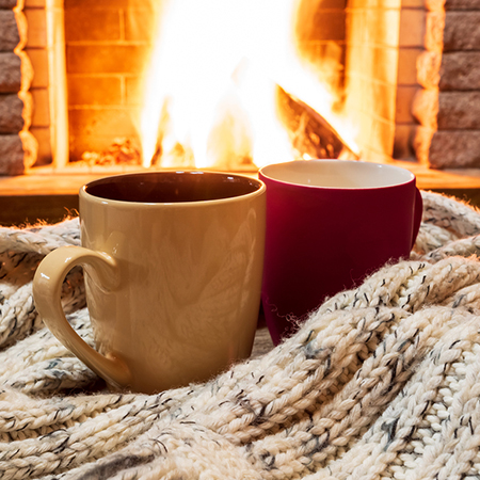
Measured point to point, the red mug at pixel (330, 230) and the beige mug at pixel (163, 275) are 0.098 metres apart.
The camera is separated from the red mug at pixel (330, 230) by 0.473 metres.
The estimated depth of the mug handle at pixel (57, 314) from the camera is 0.426 metres.
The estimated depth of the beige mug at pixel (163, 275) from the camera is 0.429 metres.
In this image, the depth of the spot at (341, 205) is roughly 0.469 metres.
